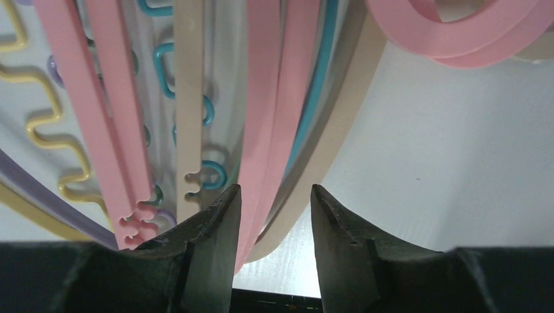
> I need to know if the spot at pixel (193, 299) is closer than 4 inches to the camera. Return a boolean.
true
> how far the spot at pixel (193, 299) from the spot at pixel (271, 17)
Measure in inches.
4.8
> Which is closer to the camera if you compare the spot at pixel (196, 150) and the spot at pixel (259, 100)?
spot at pixel (259, 100)
> Of the spot at pixel (348, 49) and the spot at pixel (17, 239), which has the smaller depth?
spot at pixel (348, 49)
> At what distance from the camera does the spot at pixel (194, 51) appear in inches?
6.2
> please estimate depth for the spot at pixel (271, 17)
Measure in inches.
5.2
> How much distance lies between the spot at pixel (259, 100) and the spot at pixel (196, 150), point to point in inches?
2.3
